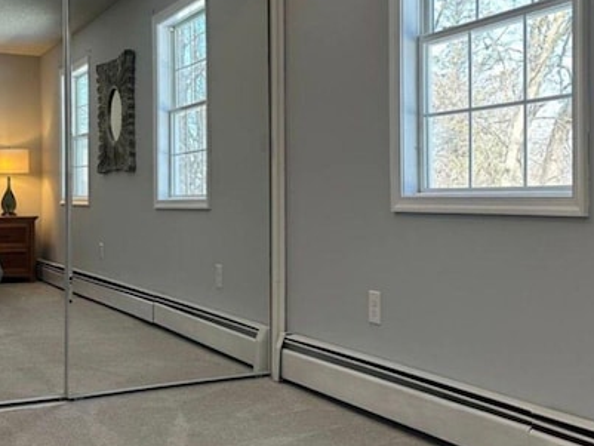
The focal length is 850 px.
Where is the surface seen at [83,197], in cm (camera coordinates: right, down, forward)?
(-90, -11, 365)

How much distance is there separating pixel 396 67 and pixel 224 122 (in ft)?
3.65

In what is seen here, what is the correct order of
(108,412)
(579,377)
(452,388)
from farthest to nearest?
(108,412) > (452,388) > (579,377)

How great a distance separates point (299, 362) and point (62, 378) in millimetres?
973

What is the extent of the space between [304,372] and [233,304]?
0.52 metres

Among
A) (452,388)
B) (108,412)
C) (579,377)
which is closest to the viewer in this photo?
(579,377)

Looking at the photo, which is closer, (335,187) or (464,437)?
(464,437)

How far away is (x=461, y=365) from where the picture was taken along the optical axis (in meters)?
2.81

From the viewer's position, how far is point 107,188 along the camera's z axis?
3698 millimetres

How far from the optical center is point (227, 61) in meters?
3.87

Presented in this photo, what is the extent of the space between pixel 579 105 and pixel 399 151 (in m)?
0.87

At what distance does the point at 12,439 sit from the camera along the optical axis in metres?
2.94

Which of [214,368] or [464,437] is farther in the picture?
[214,368]

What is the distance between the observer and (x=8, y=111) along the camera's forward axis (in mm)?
3596

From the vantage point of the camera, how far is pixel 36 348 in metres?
3.61

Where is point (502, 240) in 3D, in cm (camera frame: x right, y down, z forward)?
(63, 5, 260)

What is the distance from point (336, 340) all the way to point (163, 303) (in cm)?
85

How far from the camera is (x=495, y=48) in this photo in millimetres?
2681

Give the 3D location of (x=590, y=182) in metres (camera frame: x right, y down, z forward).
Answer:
(0.79, -0.11, 2.27)

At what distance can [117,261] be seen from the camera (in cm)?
377

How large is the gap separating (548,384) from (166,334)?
191 centimetres

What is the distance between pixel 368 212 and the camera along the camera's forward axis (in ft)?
10.7

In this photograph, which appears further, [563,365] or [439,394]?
[439,394]
